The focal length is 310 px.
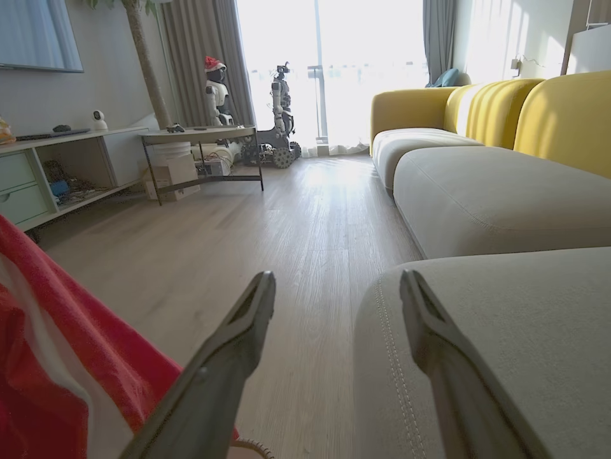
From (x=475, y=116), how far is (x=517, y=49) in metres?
0.647

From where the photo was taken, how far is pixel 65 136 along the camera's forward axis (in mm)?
1950

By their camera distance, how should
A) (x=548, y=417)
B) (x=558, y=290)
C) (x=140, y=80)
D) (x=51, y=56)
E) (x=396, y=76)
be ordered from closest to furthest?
(x=548, y=417) < (x=558, y=290) < (x=51, y=56) < (x=140, y=80) < (x=396, y=76)

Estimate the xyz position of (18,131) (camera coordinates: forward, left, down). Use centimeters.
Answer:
(194.7, 167.7, -57.2)

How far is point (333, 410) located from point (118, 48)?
3318 mm

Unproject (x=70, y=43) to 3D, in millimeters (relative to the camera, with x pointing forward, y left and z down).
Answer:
(2271, 1617, -1283)

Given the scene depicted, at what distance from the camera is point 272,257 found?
1418 millimetres

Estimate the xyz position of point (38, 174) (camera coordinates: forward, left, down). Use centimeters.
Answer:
(166.9, 132.9, -27.5)

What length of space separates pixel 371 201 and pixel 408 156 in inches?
22.06

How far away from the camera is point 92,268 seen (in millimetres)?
1496

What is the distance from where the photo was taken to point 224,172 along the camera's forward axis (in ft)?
9.947

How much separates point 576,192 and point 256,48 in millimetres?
3851

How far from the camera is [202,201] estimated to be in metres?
2.419

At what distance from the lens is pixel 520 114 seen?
4.878 ft

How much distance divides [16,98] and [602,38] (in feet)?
10.248

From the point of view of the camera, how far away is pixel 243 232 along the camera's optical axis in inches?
68.36

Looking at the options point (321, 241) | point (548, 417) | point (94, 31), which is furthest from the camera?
point (94, 31)

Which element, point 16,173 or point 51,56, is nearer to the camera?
point 16,173

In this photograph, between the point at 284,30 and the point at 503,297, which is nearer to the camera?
the point at 503,297

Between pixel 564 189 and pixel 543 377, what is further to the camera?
pixel 564 189

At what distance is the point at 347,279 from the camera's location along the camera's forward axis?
46.02 inches

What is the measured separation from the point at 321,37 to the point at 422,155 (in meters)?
2.933

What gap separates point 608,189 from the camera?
72.2 centimetres
